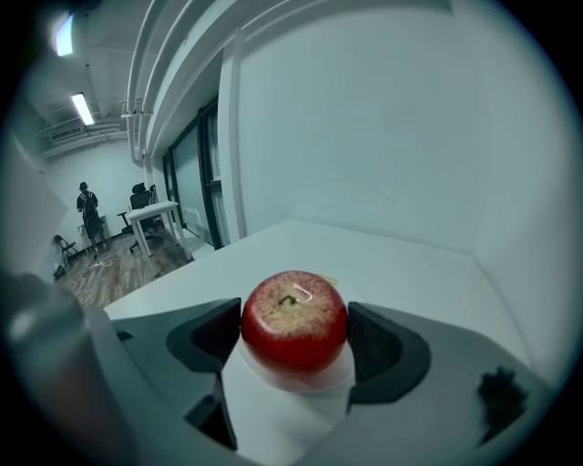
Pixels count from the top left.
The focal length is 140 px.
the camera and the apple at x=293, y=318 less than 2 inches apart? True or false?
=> false
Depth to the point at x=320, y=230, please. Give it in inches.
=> roughly 15.9 inches
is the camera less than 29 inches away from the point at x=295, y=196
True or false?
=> true
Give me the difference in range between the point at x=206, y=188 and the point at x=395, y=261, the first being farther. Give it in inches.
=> roughly 44.3 inches
